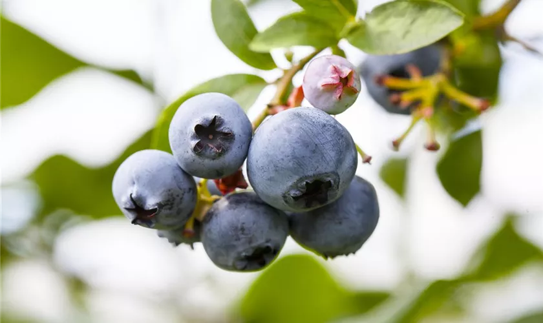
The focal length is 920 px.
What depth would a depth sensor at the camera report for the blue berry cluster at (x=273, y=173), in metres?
Somewhere near 0.132 m.
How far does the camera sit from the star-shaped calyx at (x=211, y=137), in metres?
Roughly 0.136 m from the viewpoint.
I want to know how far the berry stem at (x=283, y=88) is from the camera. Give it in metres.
About 0.149 m.
